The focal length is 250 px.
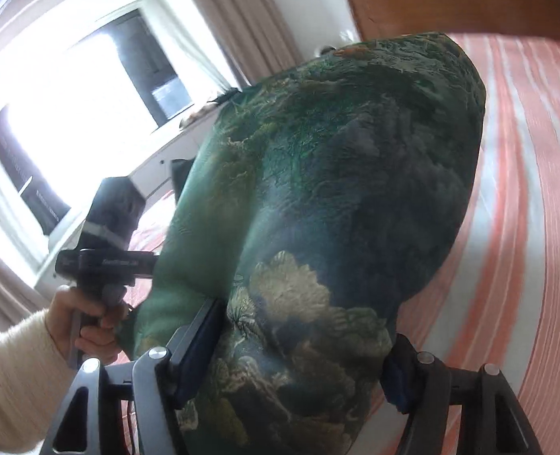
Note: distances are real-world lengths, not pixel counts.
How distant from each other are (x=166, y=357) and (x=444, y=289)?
21.9 cm

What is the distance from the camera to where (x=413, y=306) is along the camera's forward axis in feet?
0.606

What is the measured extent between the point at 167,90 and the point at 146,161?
1188 millimetres

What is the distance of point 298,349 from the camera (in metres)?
0.070

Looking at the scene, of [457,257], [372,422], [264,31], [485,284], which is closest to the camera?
[372,422]

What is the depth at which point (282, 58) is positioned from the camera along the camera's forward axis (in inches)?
75.36

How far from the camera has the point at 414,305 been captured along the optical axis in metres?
0.184

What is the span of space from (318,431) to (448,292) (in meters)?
0.182

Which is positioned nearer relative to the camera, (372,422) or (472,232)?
(372,422)

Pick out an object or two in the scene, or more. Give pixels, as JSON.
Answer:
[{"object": "folded green garment", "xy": [340, 206]}]

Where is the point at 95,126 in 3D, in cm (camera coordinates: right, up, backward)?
(-196.1, 109.6, -190.1)

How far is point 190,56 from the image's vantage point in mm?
1983

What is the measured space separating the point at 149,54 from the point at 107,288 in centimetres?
300.9

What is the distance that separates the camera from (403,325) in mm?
177

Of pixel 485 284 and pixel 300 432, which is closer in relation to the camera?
pixel 300 432

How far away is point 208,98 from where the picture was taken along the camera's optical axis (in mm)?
2326

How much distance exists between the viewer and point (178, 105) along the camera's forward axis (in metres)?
2.373

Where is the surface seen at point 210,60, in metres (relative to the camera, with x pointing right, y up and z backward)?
(-0.720, 1.719, -2.030)
